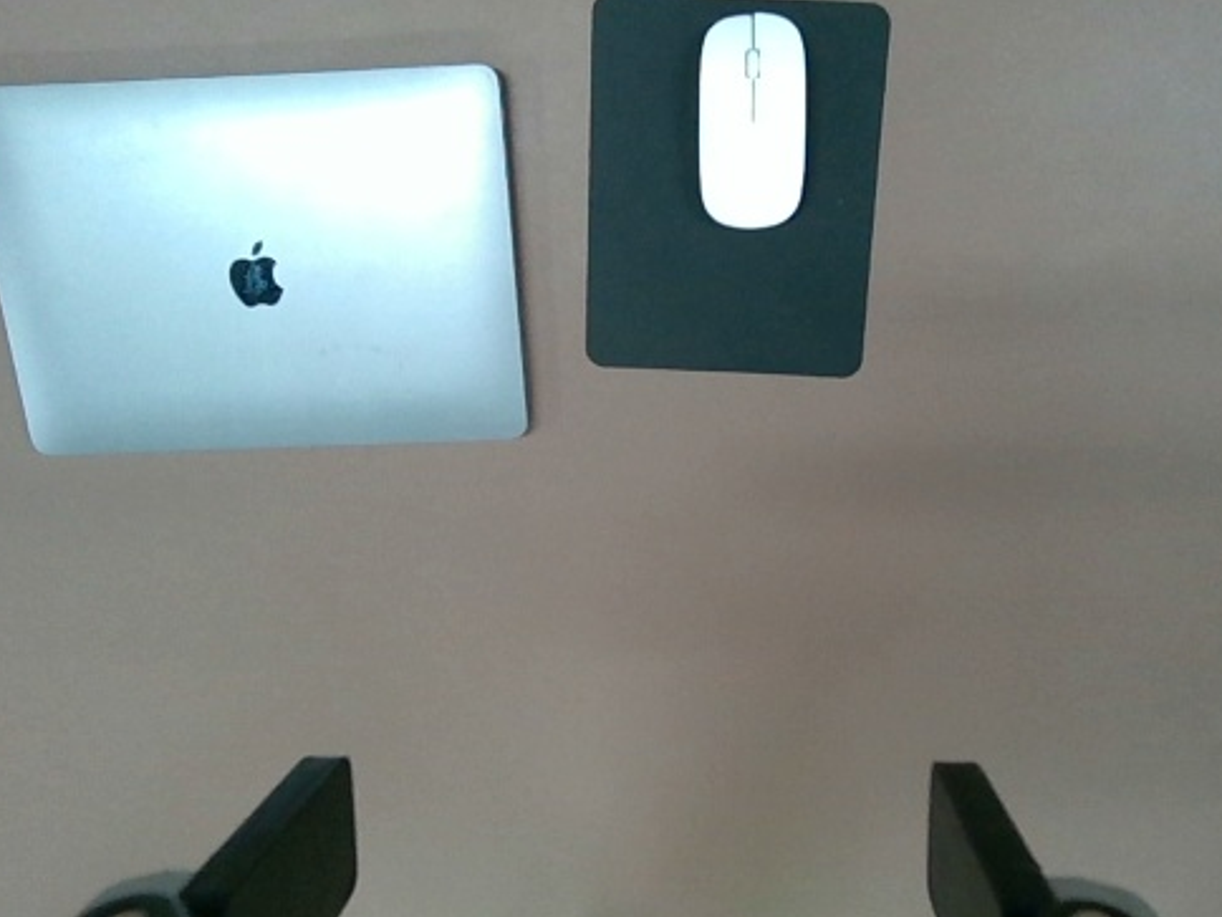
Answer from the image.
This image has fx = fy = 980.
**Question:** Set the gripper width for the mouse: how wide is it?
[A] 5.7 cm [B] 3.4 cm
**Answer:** [A]

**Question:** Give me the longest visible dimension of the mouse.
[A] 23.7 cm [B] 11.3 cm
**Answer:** [B]

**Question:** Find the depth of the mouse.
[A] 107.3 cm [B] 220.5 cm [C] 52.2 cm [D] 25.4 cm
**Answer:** [C]

